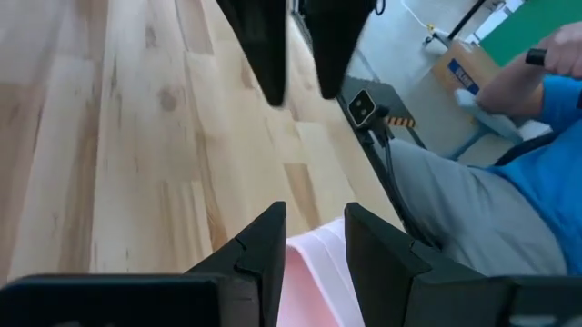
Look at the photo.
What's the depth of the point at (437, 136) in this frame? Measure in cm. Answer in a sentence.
The distance from the camera to the point at (437, 136) is 248.5 centimetres.
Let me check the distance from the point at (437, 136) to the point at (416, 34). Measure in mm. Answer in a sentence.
The distance from the point at (437, 136) to the point at (416, 34) is 2158 millimetres.
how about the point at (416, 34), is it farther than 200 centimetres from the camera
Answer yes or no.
Yes.
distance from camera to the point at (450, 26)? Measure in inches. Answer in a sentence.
From the lens, the point at (450, 26) is about 160.9 inches away.
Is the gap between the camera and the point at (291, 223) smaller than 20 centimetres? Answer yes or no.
No.
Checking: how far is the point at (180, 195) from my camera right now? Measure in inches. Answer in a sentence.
The z-distance from the camera to the point at (180, 195) is 10.7 inches.
